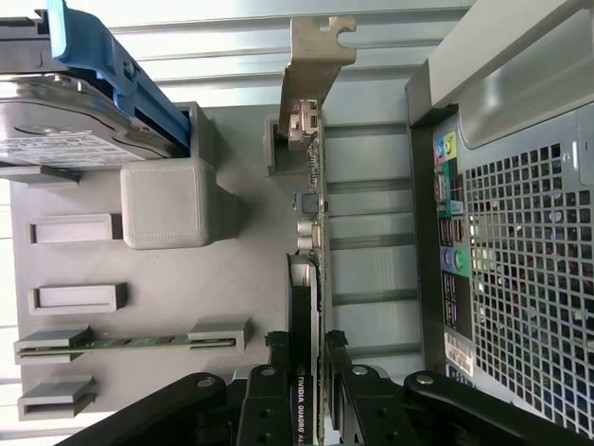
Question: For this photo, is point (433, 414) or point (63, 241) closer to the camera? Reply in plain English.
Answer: Point (433, 414) is nearer the lens.

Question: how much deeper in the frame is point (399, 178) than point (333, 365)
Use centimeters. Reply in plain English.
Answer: Point (399, 178) is 14.4 cm farther back.

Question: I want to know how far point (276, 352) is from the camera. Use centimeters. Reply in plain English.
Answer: Around 12.7 cm.

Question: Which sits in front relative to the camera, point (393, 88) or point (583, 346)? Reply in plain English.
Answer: The nearer one is point (583, 346).

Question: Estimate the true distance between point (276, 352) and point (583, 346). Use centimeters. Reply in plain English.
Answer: Looks like 10.9 cm.

